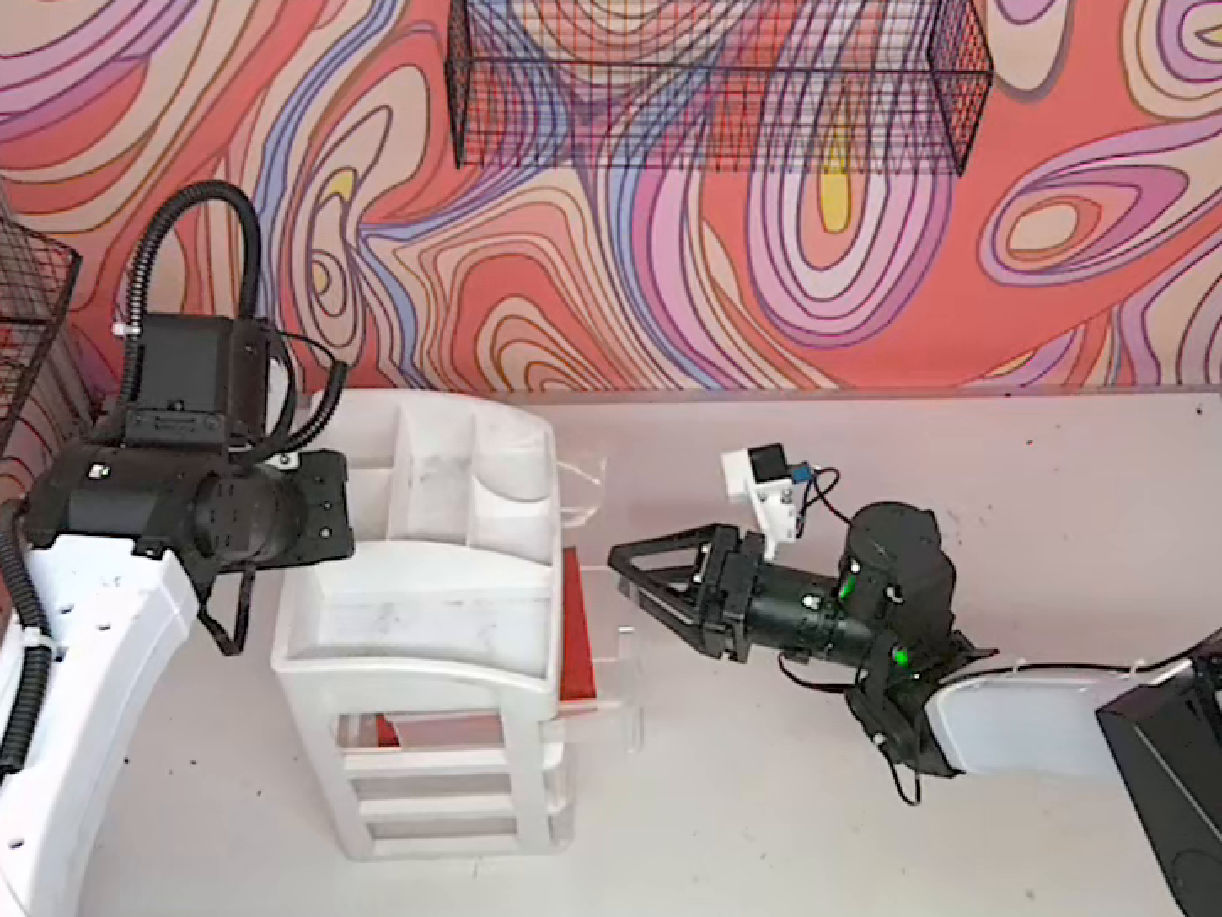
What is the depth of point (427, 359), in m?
1.226
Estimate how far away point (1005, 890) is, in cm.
90.7
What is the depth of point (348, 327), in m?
1.199
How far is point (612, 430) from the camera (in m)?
1.254
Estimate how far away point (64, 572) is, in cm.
51.8
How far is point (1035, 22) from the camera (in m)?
0.987
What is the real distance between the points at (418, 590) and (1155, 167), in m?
0.743
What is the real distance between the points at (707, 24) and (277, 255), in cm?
44.4
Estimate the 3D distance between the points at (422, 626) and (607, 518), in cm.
19.4
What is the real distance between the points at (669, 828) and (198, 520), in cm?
50.0
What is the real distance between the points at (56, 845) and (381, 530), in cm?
36.8
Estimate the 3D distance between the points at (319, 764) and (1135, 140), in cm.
84.1
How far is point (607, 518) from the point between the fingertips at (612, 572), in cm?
9.2
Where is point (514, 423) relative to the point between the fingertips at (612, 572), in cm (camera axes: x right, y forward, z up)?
-7.0, 2.1, 10.6
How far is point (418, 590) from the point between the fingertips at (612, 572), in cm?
13.5
